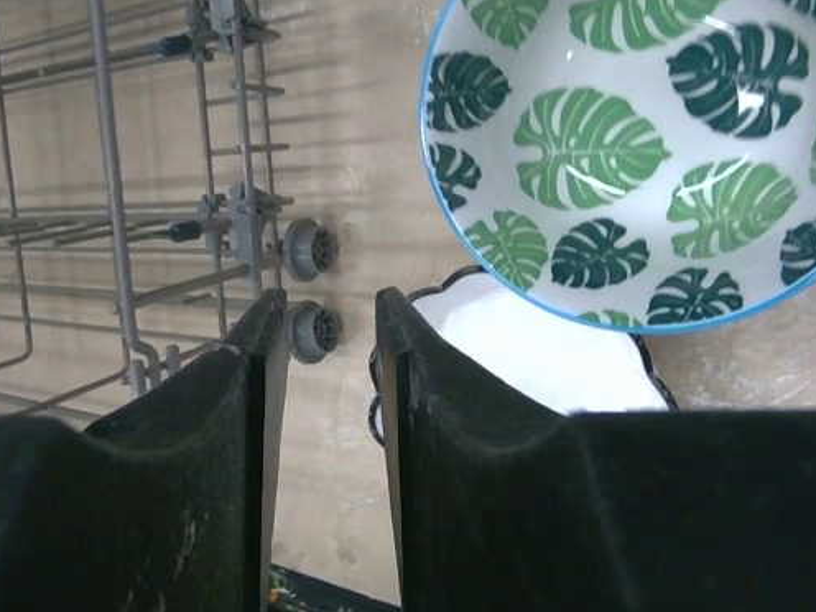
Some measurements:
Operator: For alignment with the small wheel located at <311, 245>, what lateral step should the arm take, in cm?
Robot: 1.1 cm left.
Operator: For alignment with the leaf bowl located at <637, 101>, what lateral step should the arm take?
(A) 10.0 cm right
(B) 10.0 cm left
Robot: (A) 10.0 cm right
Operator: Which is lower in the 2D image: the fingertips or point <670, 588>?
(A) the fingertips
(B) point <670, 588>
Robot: (B) point <670, 588>
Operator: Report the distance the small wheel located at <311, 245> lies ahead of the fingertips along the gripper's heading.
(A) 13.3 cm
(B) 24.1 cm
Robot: (A) 13.3 cm
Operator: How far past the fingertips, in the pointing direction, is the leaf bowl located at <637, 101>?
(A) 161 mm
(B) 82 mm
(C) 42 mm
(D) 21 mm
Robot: (B) 82 mm
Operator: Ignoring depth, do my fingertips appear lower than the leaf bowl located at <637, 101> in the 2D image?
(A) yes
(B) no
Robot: (A) yes
